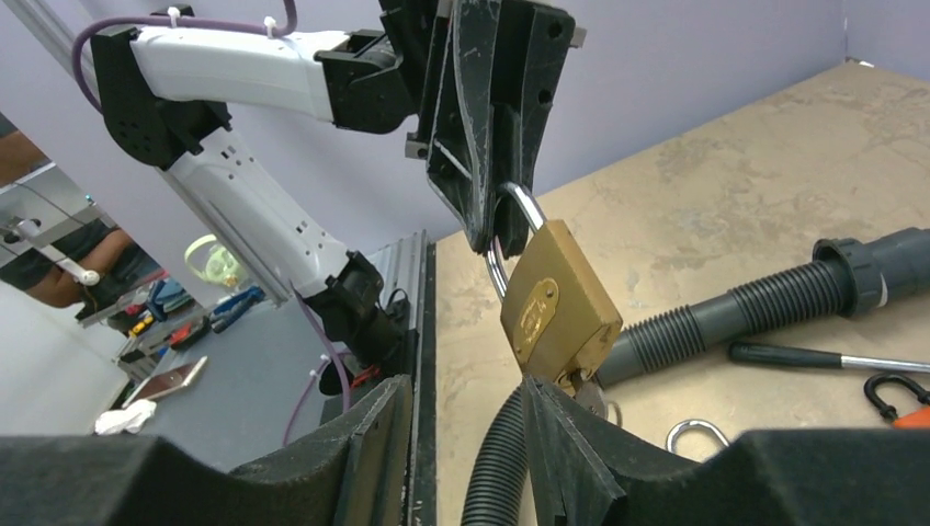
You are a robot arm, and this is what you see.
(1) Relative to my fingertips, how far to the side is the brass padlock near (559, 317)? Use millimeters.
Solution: 35 right
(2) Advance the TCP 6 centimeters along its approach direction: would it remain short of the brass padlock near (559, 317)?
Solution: no
